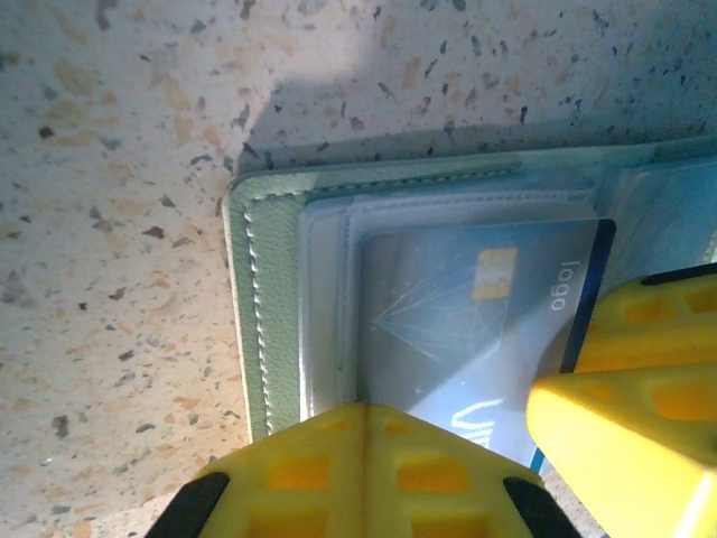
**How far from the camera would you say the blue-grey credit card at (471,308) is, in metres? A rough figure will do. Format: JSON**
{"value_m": 0.09}

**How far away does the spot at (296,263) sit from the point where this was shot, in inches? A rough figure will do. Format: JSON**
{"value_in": 3}

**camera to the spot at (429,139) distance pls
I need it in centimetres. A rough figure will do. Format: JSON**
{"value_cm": 8}

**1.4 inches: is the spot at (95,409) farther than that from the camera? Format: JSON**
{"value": true}

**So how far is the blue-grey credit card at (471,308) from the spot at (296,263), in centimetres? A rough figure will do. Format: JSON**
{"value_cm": 4}

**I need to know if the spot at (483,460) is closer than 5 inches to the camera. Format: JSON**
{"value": true}

